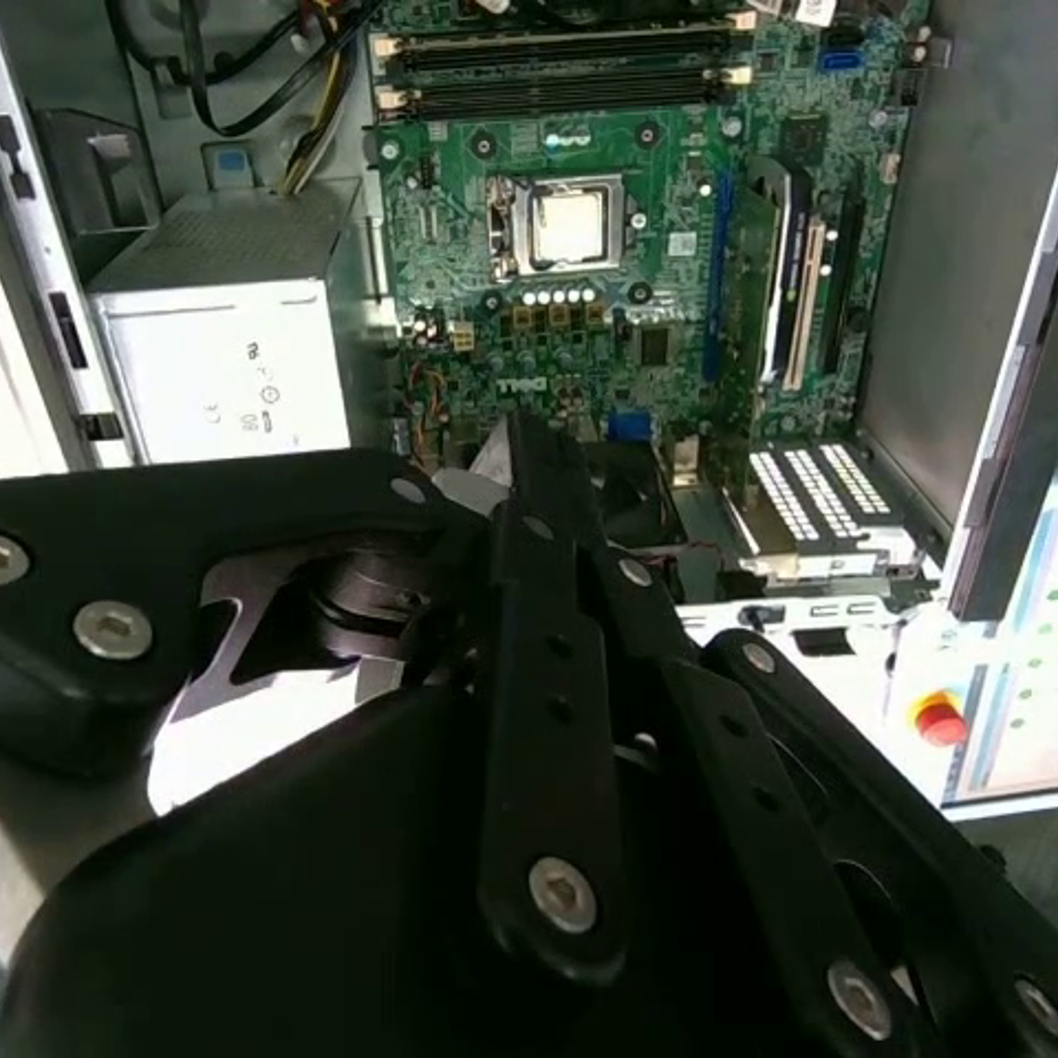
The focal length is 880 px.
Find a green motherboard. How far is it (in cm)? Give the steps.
Position in the image: (635, 219)
Edges: (386, 243), (882, 243)
Size in the image = 882 - 386 = 496 px
Actual size ~ 24.3 cm
Depth = focal length * actual size / size in the image = 880 * 24.3 / 496 = 43.1 cm
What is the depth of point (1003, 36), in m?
0.33
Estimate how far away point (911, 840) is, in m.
0.09
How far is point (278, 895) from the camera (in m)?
0.06
